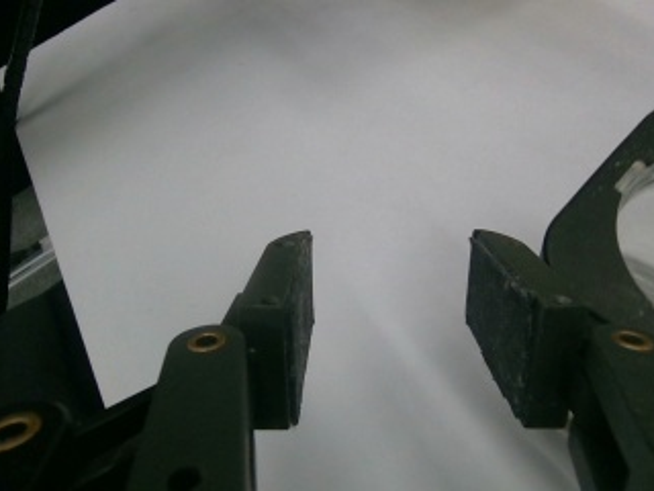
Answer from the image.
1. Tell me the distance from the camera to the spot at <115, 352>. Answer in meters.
0.223
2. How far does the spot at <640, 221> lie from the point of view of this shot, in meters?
0.177
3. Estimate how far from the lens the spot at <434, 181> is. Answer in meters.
0.219
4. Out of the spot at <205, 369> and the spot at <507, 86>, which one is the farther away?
spot at <507, 86>
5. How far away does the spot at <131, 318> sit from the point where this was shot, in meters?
0.231
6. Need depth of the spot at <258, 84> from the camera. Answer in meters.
0.297
